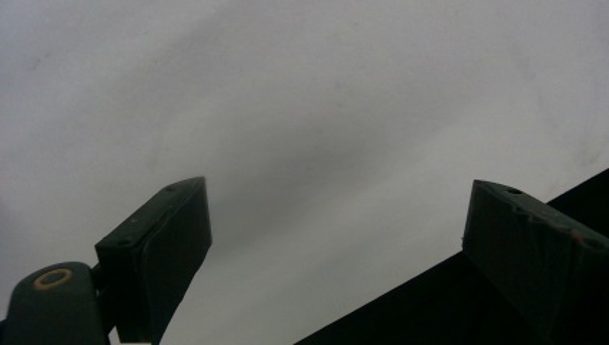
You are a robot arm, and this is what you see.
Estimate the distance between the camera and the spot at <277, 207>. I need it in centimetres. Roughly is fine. 14
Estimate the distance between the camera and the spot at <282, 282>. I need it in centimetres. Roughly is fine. 15
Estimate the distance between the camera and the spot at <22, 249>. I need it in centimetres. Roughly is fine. 14
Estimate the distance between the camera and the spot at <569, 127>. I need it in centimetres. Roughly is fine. 14
